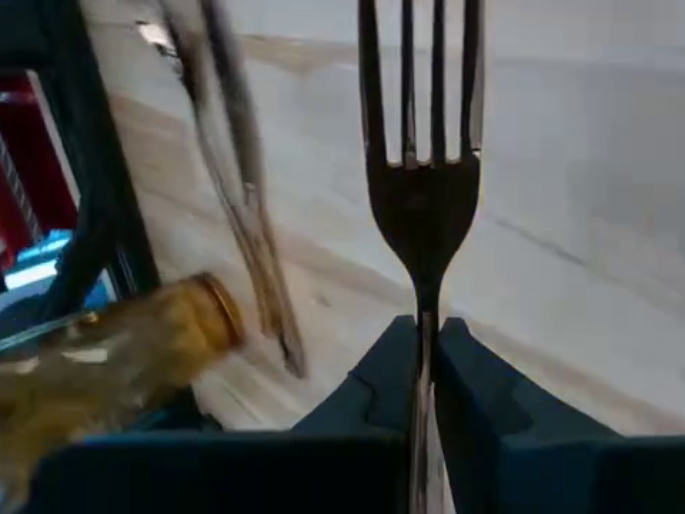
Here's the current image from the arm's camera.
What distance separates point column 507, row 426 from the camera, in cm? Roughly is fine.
Approximately 6 centimeters.

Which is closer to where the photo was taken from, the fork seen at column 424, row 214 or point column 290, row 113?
The fork seen at column 424, row 214 is closest.

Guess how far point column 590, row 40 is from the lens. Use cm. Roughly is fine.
Around 10 centimeters.

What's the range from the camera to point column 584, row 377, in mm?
137 millimeters, roughly.

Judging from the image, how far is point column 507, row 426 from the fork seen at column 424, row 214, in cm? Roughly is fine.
That's roughly 5 centimeters.

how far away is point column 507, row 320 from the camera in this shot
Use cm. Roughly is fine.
Roughly 15 centimeters from the viewpoint.

